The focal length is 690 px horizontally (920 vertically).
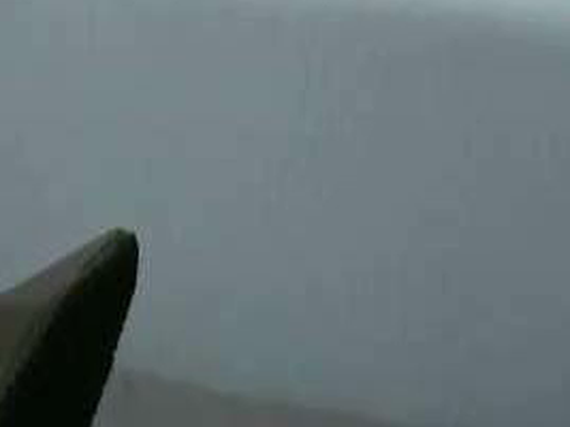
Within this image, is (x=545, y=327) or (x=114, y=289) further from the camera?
(x=545, y=327)

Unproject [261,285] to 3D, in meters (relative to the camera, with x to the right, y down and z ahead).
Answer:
(-0.015, 0.038, 0.495)

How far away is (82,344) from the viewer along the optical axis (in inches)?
4.18

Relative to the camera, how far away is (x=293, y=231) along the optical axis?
0.482m

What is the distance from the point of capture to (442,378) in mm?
490

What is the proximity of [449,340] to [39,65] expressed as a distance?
1.050 feet

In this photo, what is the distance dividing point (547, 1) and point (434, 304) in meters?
0.167

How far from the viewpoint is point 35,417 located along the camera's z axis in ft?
0.304

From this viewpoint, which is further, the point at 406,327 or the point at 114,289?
the point at 406,327

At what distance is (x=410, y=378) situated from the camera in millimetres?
495

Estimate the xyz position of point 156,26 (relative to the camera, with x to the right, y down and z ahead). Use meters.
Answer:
(-0.084, -0.093, 0.480)

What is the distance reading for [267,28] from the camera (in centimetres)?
46.4

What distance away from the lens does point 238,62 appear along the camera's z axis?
0.472 meters

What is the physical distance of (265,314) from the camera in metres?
0.501

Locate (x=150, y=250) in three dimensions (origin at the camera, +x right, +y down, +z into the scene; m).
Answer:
(-0.095, 0.021, 0.507)

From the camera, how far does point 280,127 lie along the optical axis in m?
0.472

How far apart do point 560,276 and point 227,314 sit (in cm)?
23.5

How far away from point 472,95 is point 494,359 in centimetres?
14.2

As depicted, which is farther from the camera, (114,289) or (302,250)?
(302,250)

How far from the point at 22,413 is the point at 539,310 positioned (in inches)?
16.72

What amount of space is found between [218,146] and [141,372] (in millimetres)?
154
